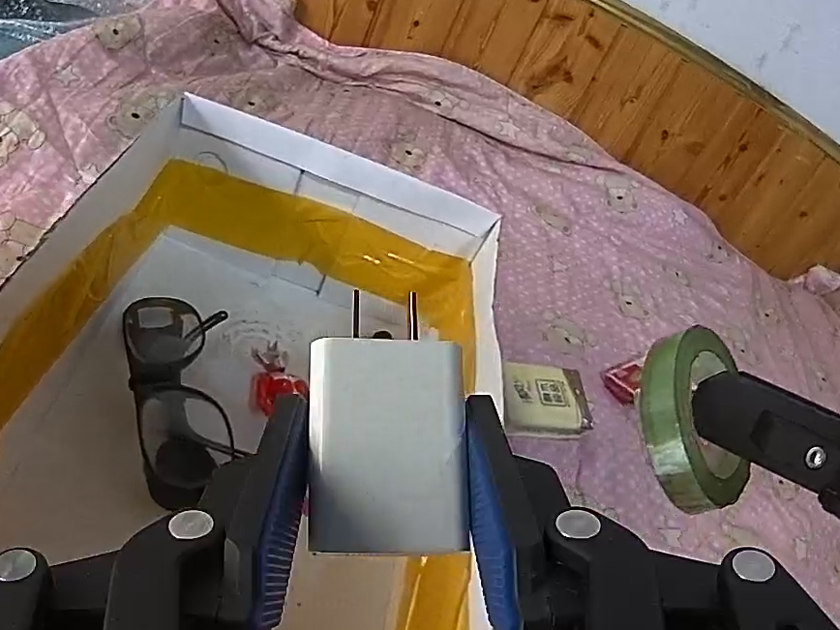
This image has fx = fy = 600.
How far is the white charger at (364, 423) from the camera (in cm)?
11.3
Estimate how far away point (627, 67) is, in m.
0.66
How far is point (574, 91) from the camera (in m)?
0.69
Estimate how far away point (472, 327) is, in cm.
34.2
